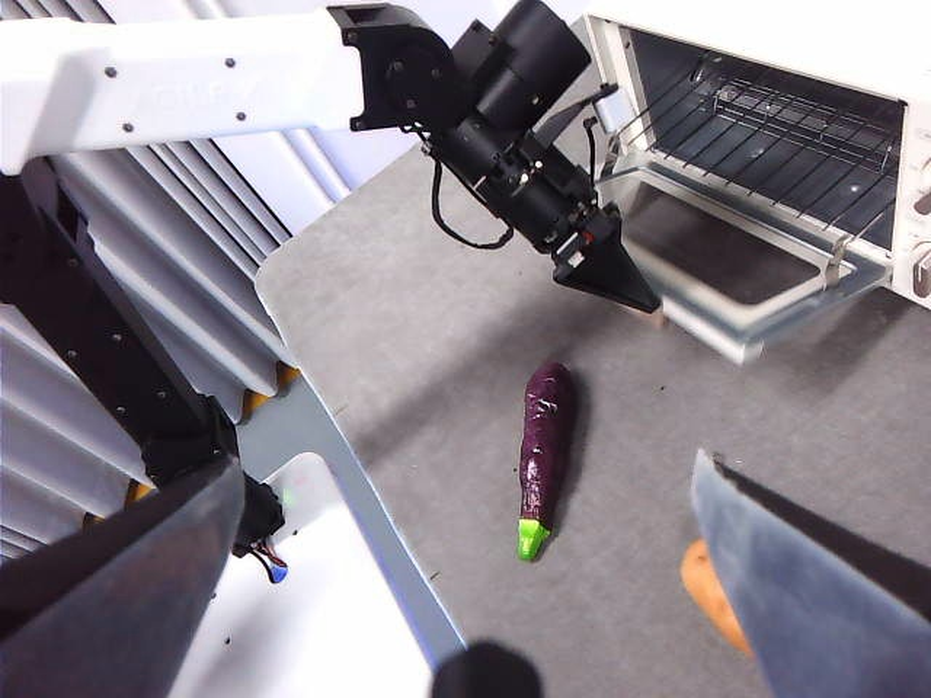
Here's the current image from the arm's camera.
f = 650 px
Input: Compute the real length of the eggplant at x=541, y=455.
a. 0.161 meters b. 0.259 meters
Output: a
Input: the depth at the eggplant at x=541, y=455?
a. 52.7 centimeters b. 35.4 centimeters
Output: a
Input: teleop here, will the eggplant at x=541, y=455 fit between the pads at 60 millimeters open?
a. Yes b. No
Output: a
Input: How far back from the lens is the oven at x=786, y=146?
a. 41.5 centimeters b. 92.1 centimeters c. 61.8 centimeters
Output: c
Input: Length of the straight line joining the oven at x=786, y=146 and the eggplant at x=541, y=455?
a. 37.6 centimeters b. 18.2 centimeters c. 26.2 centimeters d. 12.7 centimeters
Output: a
